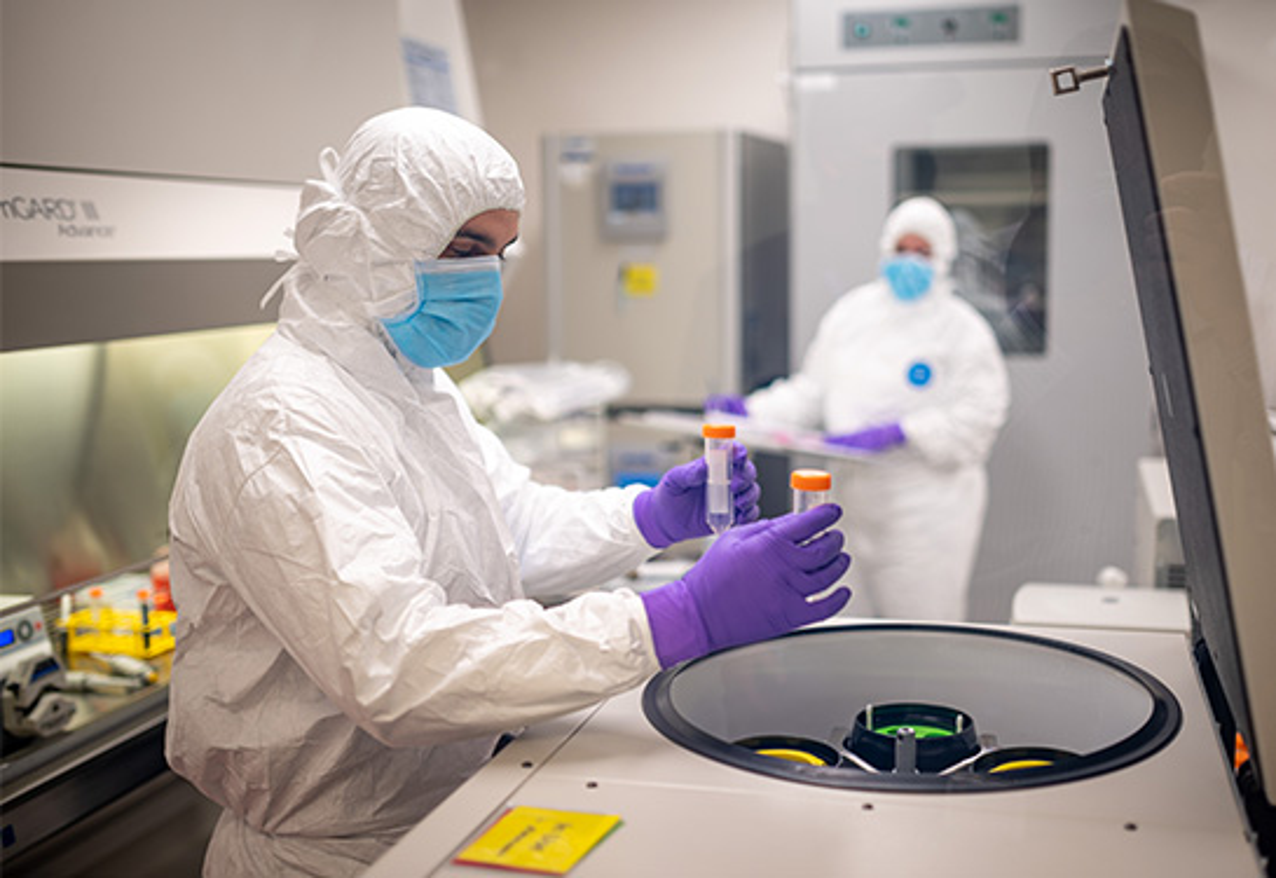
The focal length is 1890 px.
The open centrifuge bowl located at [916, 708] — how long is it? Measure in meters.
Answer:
From one end to the other, the open centrifuge bowl located at [916, 708] is roughly 0.54 m.
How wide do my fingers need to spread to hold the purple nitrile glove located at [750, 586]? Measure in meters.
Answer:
In reality, the purple nitrile glove located at [750, 586] is 0.11 m wide.
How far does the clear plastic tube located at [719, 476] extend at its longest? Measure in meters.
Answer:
In the real world, the longest dimension of the clear plastic tube located at [719, 476] is about 0.12 m.
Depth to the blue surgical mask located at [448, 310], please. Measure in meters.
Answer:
The distance between the lens and the blue surgical mask located at [448, 310] is 1.97 m.
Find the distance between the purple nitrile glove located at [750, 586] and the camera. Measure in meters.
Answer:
The distance between the lens and the purple nitrile glove located at [750, 586] is 1.76 m.
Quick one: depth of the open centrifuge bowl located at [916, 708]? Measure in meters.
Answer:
The open centrifuge bowl located at [916, 708] lies at roughly 1.94 m from the camera.
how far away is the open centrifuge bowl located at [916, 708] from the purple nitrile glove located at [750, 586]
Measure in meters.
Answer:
Going straight from the purple nitrile glove located at [750, 586] to the open centrifuge bowl located at [916, 708] covers 0.29 m.
